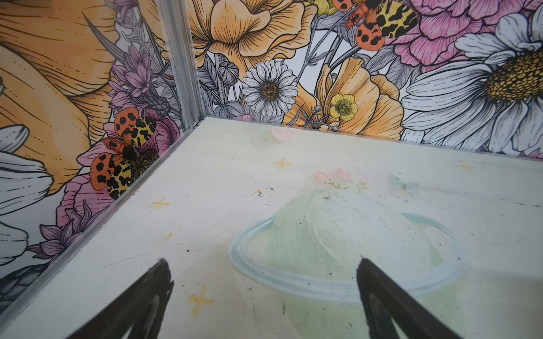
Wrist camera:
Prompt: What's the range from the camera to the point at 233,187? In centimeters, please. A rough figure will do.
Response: 29

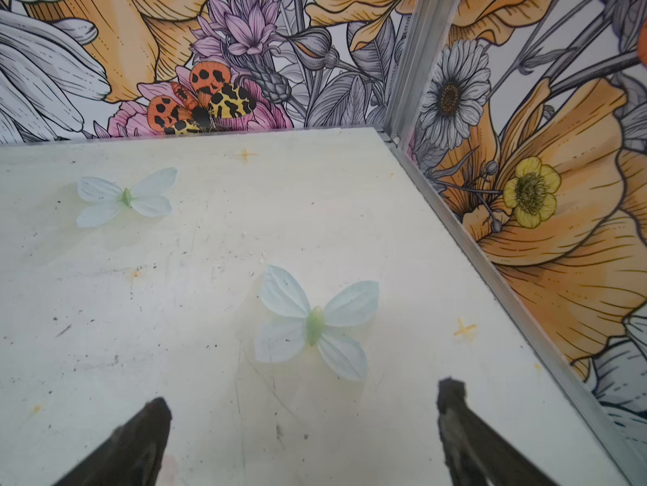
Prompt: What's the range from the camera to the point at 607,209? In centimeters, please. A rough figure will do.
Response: 24

